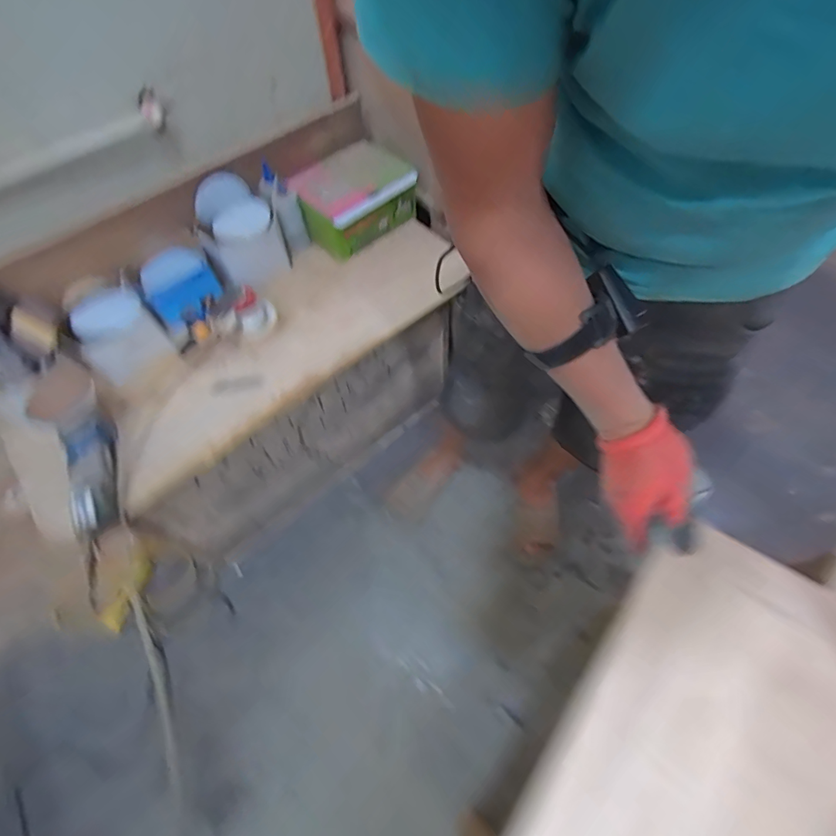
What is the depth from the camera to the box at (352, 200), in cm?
100.6
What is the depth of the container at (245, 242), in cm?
93.7
